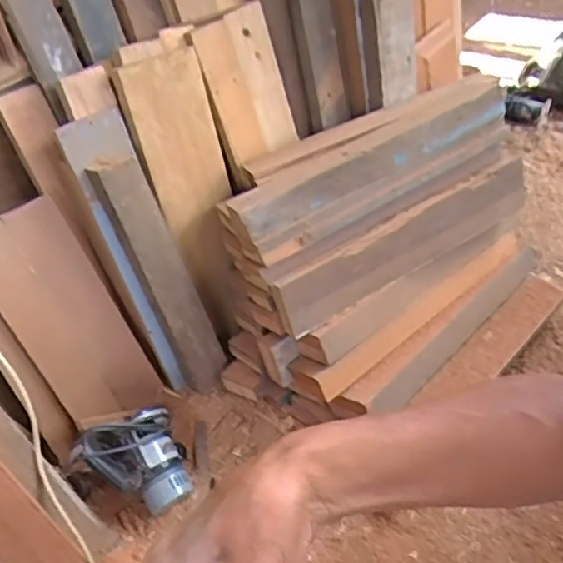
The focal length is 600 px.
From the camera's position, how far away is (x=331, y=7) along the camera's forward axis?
134.8cm

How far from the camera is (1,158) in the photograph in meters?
1.40

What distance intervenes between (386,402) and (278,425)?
0.28 metres

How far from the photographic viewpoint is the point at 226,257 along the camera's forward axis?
1461mm

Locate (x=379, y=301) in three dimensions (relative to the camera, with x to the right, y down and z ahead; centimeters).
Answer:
(21.6, 4.3, 132.2)

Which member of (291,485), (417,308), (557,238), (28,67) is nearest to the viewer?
(291,485)

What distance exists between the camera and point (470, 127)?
129.2 centimetres

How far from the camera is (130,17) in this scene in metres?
1.32

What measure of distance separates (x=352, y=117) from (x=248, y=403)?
760 millimetres

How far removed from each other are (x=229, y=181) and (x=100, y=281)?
1.315 ft

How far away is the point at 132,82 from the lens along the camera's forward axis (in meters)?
1.23

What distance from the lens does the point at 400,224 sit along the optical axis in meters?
1.28

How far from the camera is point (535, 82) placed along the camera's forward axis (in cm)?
237.7

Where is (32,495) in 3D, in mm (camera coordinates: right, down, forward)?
(-452, 388, 1088)

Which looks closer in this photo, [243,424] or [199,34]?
[199,34]

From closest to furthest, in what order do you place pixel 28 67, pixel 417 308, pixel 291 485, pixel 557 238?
pixel 291 485
pixel 28 67
pixel 417 308
pixel 557 238

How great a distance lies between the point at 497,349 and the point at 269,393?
1.828 ft

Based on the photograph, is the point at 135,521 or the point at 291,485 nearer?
the point at 291,485

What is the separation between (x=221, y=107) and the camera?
1.38m

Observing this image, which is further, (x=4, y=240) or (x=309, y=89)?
(x=309, y=89)

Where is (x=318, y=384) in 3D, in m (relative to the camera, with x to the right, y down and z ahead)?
(0.079, 0.219, 1.276)

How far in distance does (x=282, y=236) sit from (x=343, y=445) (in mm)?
901

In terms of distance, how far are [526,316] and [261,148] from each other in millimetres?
780
